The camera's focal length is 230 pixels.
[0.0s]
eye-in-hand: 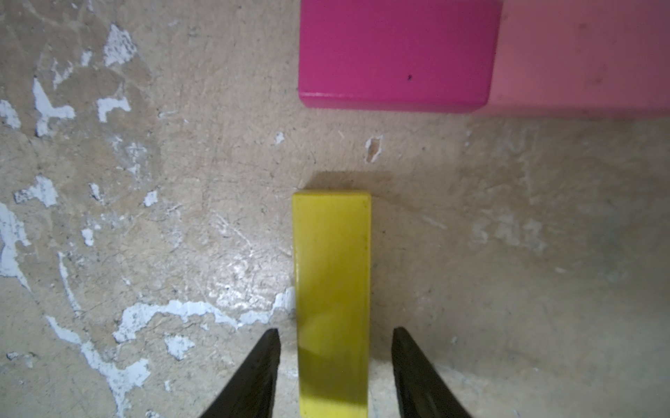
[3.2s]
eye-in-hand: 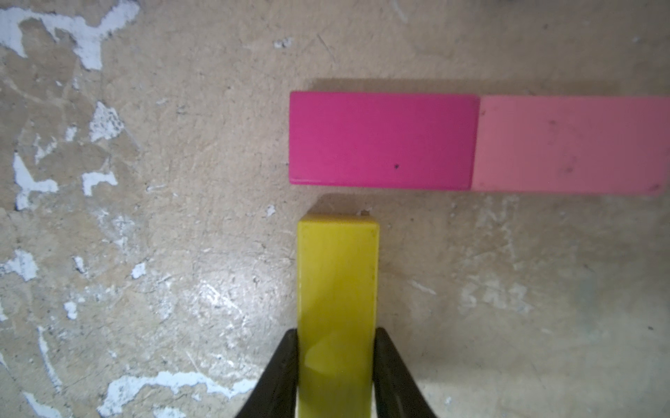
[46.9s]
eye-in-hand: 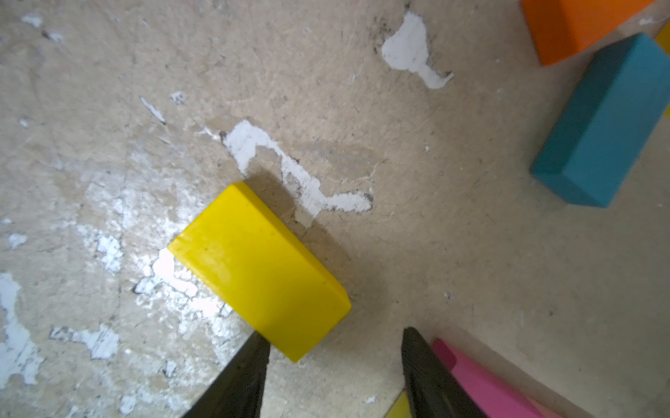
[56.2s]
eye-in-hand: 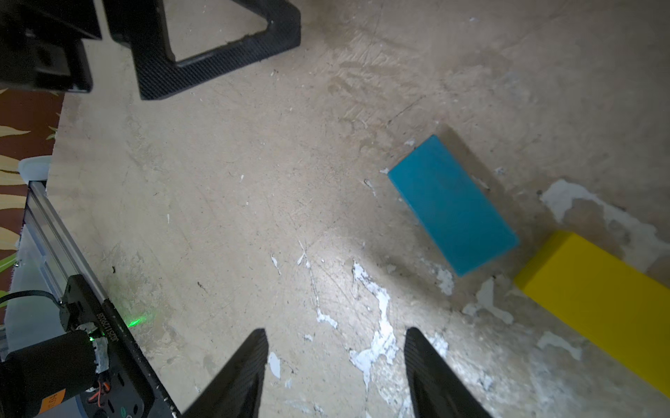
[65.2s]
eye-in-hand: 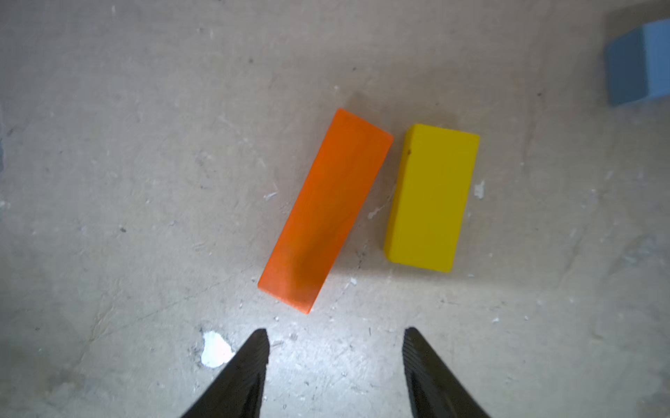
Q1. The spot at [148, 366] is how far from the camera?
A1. 13.7 centimetres

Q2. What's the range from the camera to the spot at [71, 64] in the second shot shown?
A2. 9.4 centimetres

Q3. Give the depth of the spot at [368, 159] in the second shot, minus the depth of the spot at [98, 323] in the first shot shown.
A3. -4.3 centimetres

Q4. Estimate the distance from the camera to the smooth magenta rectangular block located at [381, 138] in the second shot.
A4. 7.6 centimetres

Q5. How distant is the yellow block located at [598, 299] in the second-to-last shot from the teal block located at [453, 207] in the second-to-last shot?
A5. 6.1 centimetres

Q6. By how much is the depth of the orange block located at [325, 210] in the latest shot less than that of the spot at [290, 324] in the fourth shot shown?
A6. 6.0 centimetres

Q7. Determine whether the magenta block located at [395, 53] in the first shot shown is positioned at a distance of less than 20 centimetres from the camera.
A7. yes

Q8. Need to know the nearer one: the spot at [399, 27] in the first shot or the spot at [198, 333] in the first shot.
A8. the spot at [399, 27] in the first shot

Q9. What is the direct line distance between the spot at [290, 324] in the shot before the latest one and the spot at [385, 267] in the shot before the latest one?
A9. 8.3 centimetres

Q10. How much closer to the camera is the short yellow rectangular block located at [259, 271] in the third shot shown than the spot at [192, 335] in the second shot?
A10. 2.4 centimetres

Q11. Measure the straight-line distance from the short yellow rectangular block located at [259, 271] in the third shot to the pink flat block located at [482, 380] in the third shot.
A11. 10.4 centimetres

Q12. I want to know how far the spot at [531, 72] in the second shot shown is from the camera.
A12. 8.6 centimetres

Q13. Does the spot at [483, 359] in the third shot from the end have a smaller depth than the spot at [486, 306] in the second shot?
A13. no

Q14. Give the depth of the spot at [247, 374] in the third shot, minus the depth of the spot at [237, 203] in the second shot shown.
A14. -2.2 centimetres

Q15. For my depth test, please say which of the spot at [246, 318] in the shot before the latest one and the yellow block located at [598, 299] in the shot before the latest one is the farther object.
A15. the spot at [246, 318] in the shot before the latest one

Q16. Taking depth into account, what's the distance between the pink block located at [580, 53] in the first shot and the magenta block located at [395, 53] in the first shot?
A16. 5.4 centimetres

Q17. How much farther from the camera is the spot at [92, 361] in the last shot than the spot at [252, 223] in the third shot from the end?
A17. 5.8 centimetres

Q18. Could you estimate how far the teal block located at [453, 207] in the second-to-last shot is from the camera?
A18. 11.2 centimetres

